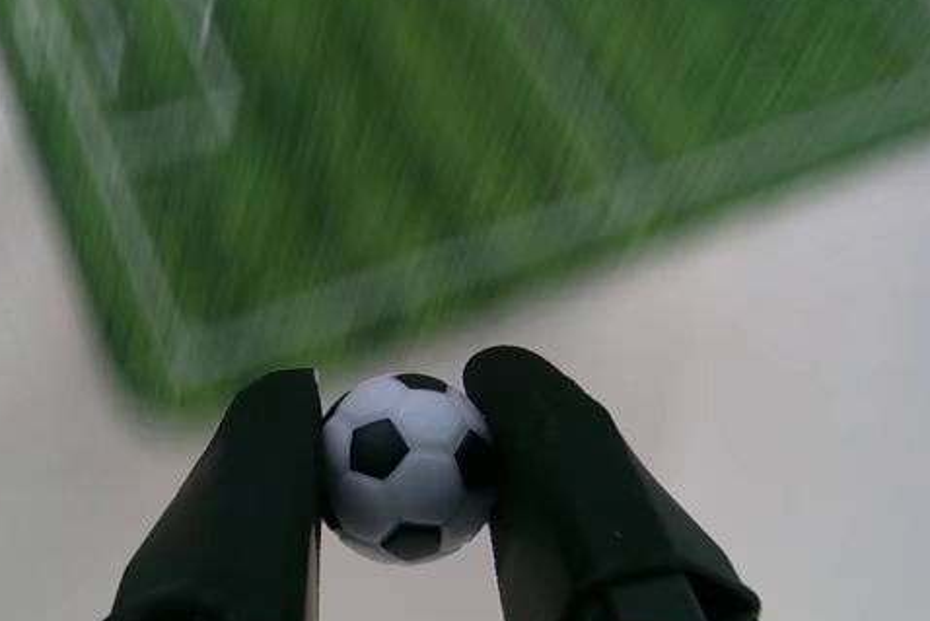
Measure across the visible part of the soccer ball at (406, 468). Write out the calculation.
Actual span ≈ 2.1 cm
Opposite edges: (401, 375), (413, 564)
Apparent span = √((413 - 401)² + (564 - 375)²) = 189 px
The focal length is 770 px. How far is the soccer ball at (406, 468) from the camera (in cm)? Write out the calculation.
Distance from the camera = focal length · actual span / apparent span = 770 · 2.1 / 189 = 8.6 cm
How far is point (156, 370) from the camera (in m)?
0.14
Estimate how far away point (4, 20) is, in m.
0.17
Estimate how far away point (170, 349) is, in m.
0.14
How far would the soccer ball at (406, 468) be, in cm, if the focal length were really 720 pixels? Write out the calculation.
Distance from the camera = focal length · actual span / apparent span = 720 · 2.1 / 189 = 8.0 cm
